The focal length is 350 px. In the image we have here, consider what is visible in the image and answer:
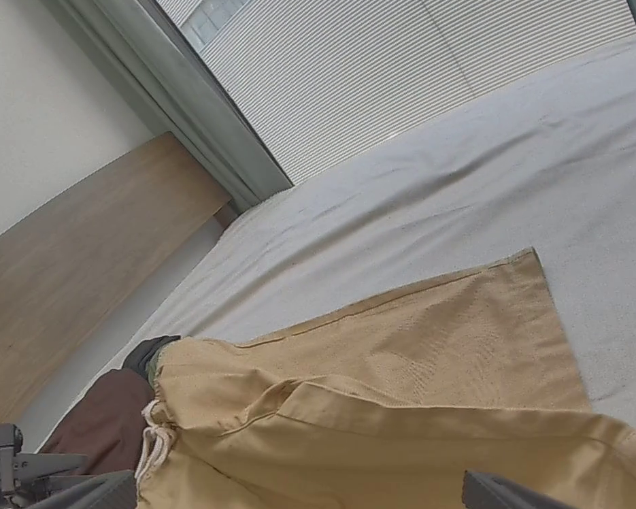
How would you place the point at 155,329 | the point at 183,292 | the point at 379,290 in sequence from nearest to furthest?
1. the point at 379,290
2. the point at 155,329
3. the point at 183,292

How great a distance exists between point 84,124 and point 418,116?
1.21 m

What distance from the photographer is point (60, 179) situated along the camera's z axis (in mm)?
1017

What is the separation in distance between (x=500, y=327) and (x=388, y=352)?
91 millimetres

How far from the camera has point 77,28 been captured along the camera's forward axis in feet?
3.77

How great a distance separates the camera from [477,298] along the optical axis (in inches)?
11.07

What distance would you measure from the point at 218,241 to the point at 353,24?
0.88m

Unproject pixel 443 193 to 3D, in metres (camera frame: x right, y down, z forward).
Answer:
(0.183, -0.090, 0.503)

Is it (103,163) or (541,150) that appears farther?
(103,163)

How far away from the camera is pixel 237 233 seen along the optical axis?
1197mm

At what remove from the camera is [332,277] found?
1.594ft

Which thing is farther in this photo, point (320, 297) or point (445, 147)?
point (445, 147)

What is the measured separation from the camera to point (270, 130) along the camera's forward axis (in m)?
1.36

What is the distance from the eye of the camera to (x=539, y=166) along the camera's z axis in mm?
408

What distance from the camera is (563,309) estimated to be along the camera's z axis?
22.6cm

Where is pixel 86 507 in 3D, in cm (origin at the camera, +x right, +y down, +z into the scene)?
(-5.2, 5.6, 5.7)

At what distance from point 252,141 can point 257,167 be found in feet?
0.34

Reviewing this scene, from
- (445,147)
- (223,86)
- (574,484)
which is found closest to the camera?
(574,484)

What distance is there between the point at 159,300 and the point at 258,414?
103.4cm

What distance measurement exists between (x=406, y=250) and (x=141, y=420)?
424 millimetres

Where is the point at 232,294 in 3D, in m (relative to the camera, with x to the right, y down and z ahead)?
(-0.171, 0.078, 0.688)

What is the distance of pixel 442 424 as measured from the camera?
0.466 feet

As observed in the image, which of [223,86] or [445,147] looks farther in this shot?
[223,86]
